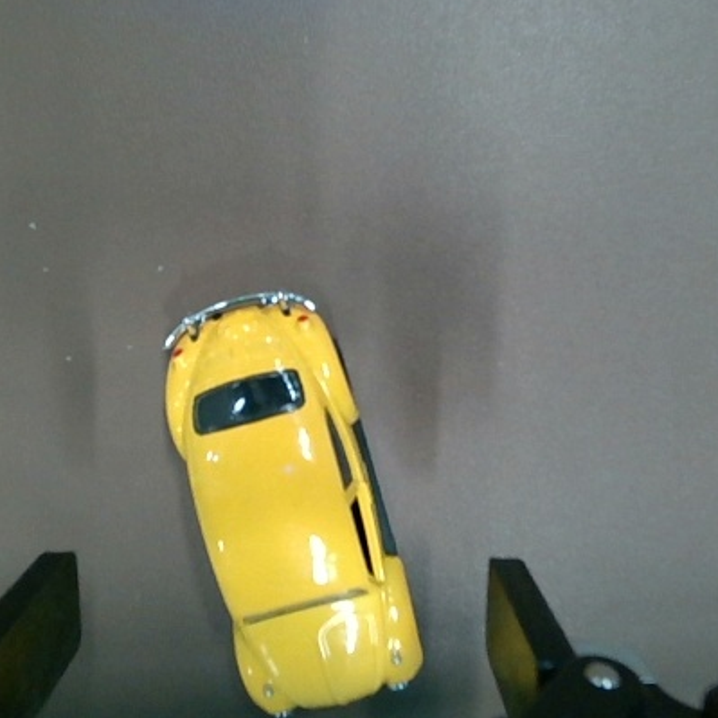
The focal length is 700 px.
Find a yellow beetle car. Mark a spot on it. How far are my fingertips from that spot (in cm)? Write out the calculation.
Where the fingertips would meet: pixel (289, 573), depth ≈ 16.4 cm
Yellow beetle car: pixel (265, 425), depth ≈ 16.2 cm
Ahead = object depth − fingertip depth = 16.2 − 16.4 = -0.2 cm
Right of the fingertips ≈ -0.6 cm
Down from the fingertips ≈ -3.5 cm
Straight-line distance = √(ahead² + right² + down²) = √((-0.2)² + (-0.6)² + (-3.5)²) = 3.6 cm
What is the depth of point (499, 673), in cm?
14.0
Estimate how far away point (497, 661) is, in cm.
14.1
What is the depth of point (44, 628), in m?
0.133
